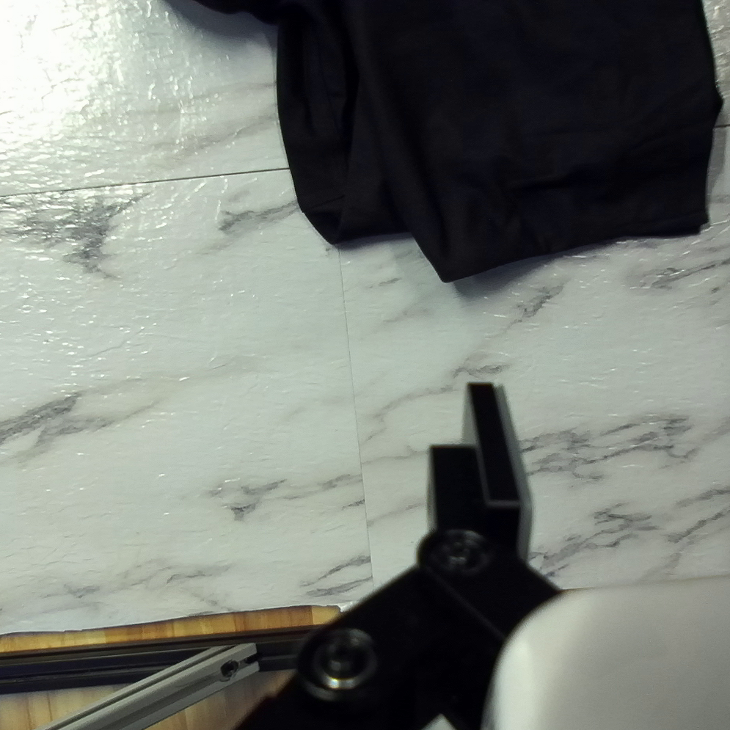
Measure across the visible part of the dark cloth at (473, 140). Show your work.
Actual size ≈ 24.7 cm
Edges: (284, 140), (711, 140)
Size in the image = 711 - 284 = 427 px
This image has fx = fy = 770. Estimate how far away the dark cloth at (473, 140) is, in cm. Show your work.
Depth = focal length × actual size / size in the image = 770 × 24.7 / 427 = 44.5 cm
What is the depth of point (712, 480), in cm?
48.6
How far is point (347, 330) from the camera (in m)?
0.47
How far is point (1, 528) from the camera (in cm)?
48.7
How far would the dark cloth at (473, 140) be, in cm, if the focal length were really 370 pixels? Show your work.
Depth = focal length × actual size / size in the image = 370 × 24.7 / 427 = 21.4 cm
